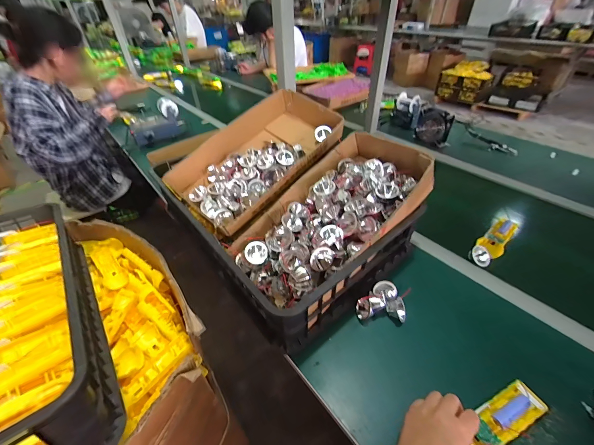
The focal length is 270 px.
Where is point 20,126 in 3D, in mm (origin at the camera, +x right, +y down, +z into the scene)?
(-1031, -360, 1006)

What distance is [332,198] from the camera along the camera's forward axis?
0.577 metres

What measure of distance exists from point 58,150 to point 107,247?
611 mm

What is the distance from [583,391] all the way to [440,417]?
29.5 cm

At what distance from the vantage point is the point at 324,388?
0.436m

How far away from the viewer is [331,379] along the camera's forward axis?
45.0 cm

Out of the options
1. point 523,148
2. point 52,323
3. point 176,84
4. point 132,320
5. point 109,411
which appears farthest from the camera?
point 176,84

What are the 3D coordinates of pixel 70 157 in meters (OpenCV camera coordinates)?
(-0.894, -0.259, 1.067)

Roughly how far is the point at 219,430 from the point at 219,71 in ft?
7.185

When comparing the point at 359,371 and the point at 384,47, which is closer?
the point at 359,371

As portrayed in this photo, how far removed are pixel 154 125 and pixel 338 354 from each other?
1.109 m

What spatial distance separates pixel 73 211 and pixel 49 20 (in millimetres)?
771

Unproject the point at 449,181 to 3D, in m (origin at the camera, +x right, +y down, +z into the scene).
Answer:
(0.564, -0.154, 0.993)

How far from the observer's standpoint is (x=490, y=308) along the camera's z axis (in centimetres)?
53.7

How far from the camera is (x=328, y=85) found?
5.101ft

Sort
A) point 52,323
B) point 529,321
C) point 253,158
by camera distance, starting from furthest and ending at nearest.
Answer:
point 253,158
point 529,321
point 52,323

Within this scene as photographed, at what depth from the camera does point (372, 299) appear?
51.7cm

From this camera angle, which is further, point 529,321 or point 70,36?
point 70,36

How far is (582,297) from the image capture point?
0.717 m

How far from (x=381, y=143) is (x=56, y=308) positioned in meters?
0.668

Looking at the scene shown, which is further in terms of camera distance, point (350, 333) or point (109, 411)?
point (350, 333)

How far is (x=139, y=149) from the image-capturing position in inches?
43.46

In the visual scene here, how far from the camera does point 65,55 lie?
104.2 cm
